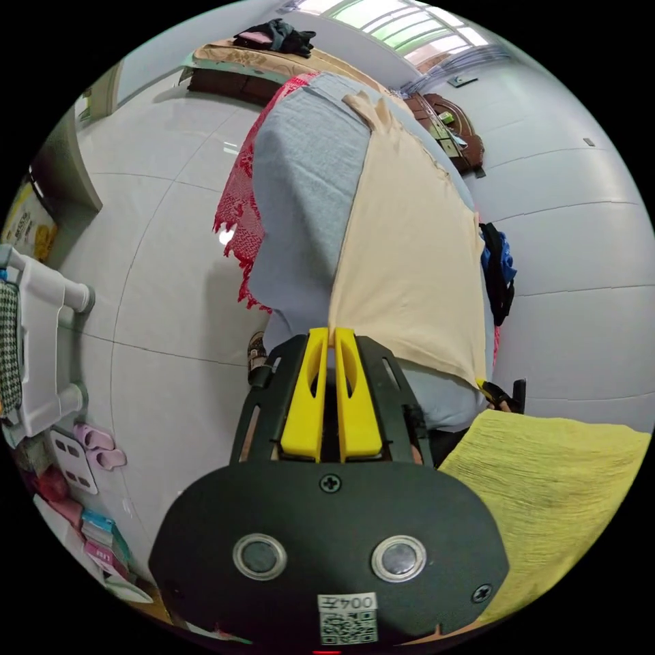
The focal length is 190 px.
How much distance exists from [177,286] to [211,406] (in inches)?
27.74

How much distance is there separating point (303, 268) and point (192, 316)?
97.7cm

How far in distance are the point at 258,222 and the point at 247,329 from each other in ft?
2.847

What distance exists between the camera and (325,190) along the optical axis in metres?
0.225

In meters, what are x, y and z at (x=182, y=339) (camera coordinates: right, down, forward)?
(-0.811, 0.025, 0.863)

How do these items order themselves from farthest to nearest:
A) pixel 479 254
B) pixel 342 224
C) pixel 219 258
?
1. pixel 219 258
2. pixel 479 254
3. pixel 342 224

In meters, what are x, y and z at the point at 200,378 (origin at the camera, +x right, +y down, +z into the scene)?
(-0.729, 0.242, 0.913)

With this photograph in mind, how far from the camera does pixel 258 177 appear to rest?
0.726 ft

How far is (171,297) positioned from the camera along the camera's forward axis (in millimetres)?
826

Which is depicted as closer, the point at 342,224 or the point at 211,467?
the point at 342,224

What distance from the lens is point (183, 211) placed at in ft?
2.695

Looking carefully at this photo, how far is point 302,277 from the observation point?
258mm

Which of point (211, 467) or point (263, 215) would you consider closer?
point (263, 215)

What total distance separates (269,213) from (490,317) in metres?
1.051

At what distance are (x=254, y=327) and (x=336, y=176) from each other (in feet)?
3.275

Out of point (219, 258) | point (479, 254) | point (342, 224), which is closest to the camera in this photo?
point (342, 224)

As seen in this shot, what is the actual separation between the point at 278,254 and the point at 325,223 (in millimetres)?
90

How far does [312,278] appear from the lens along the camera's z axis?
0.247 metres

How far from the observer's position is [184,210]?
826mm

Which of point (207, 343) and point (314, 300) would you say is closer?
point (314, 300)

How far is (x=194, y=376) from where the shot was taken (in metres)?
0.892

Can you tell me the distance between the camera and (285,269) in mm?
274

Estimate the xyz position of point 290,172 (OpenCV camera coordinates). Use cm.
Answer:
(-5.5, -21.2, 19.7)
